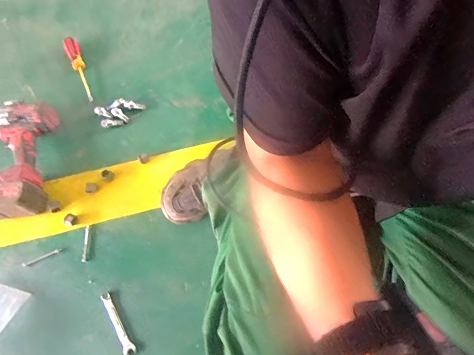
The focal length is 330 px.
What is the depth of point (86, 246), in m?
0.665
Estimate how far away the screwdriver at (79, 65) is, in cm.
83.2
